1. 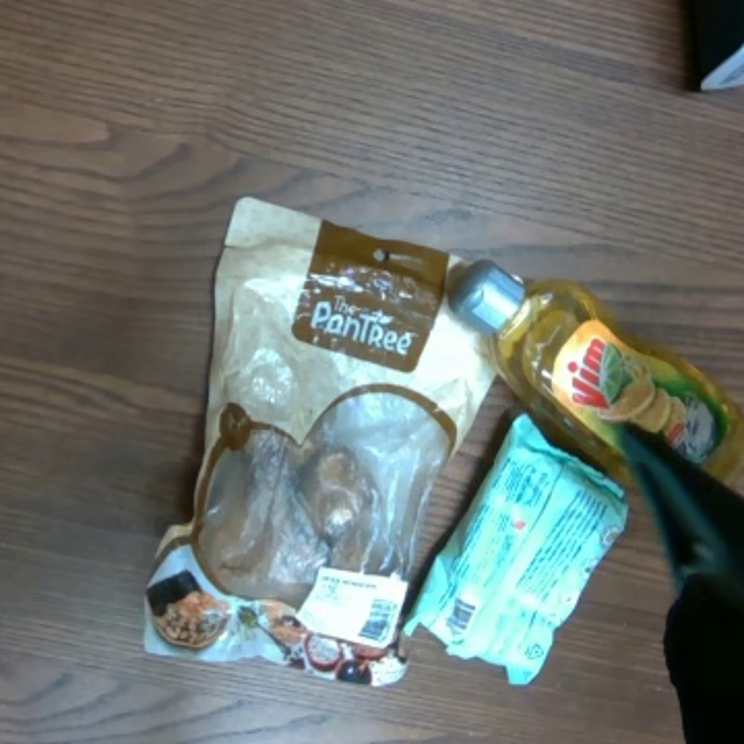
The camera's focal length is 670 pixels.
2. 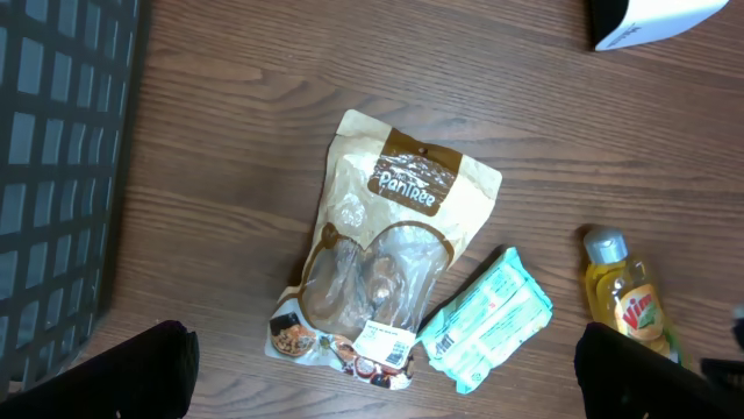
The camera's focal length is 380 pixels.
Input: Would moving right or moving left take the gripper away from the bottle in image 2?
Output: left
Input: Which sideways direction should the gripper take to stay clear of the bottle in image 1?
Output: left
